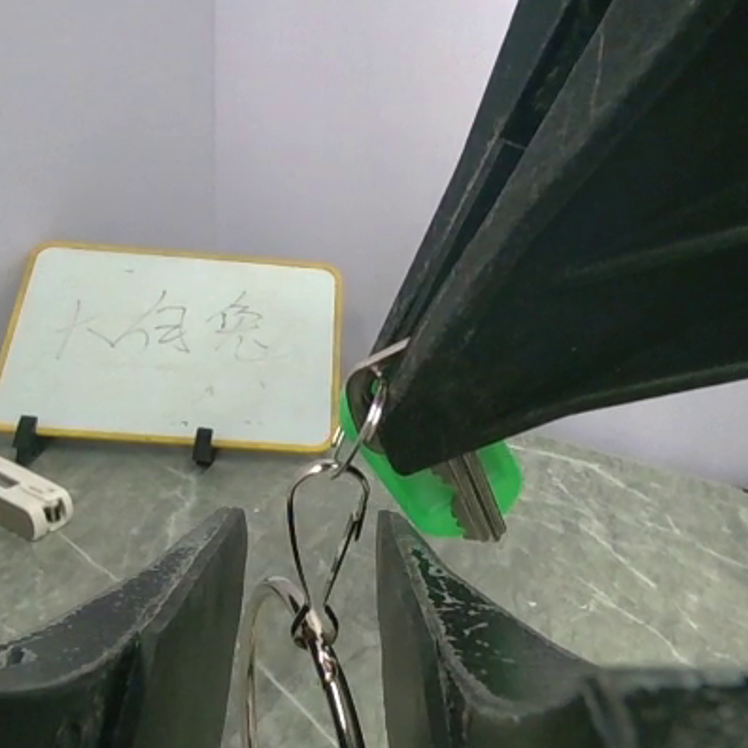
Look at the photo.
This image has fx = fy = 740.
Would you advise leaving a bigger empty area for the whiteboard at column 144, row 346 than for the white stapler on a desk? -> yes
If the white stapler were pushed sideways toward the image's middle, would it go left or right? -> right
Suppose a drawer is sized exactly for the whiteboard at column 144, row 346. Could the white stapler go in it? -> yes
